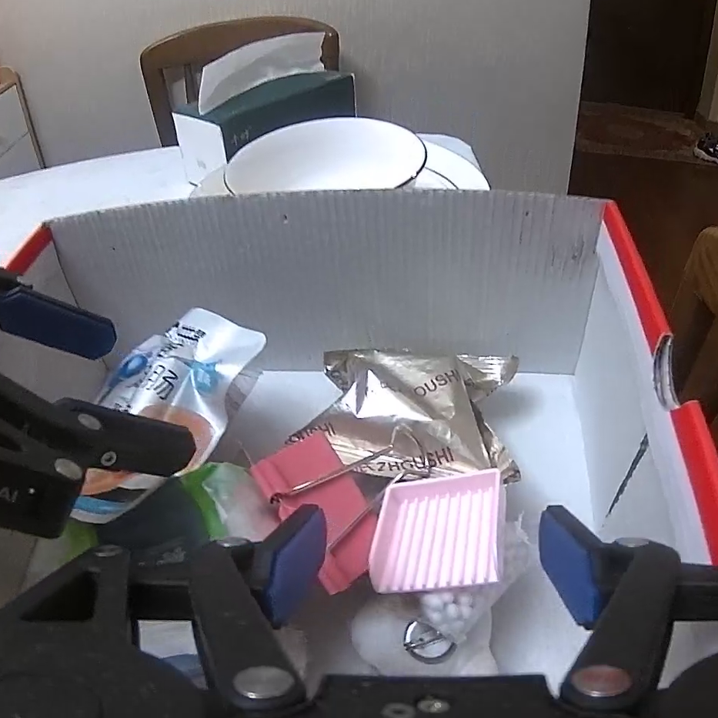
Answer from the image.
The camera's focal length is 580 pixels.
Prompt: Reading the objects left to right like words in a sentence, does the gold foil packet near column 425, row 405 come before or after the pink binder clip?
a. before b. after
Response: b

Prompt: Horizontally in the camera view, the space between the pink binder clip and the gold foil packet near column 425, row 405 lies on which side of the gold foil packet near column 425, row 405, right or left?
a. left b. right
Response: a

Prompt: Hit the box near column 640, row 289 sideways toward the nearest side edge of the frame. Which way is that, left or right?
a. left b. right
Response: b

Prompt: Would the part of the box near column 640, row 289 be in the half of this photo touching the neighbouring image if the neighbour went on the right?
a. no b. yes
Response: b

